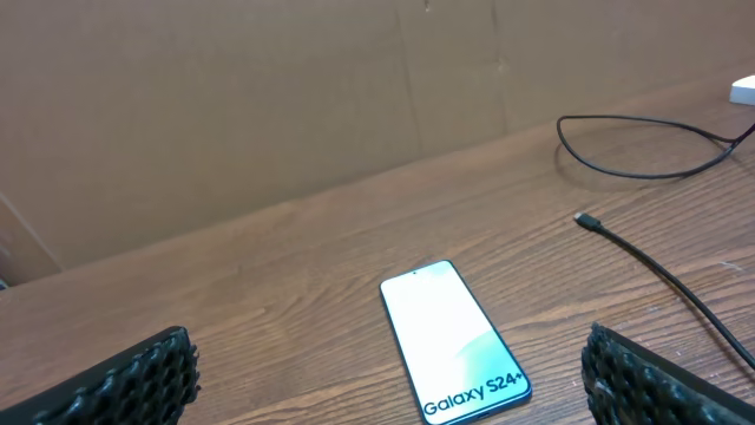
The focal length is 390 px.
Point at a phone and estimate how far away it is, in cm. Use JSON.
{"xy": [470, 383], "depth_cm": 26.1}
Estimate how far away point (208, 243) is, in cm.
56.1
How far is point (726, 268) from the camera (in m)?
0.300
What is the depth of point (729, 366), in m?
0.237
